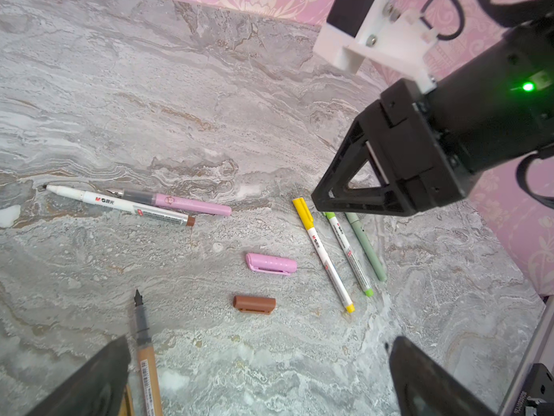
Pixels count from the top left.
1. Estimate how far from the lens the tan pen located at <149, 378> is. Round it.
It's roughly 20 centimetres from the lens.
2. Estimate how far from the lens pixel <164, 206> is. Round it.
It's roughly 27 centimetres from the lens.
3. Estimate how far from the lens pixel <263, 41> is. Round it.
It's roughly 50 centimetres from the lens.
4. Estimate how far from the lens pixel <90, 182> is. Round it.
It's roughly 25 centimetres from the lens.
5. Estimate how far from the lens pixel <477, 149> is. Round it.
It's roughly 15 centimetres from the lens.
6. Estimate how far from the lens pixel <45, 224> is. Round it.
It's roughly 21 centimetres from the lens.
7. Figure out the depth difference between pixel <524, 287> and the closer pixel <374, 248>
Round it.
Looks like 15 centimetres.
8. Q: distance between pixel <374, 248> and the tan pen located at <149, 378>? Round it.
approx 31 centimetres
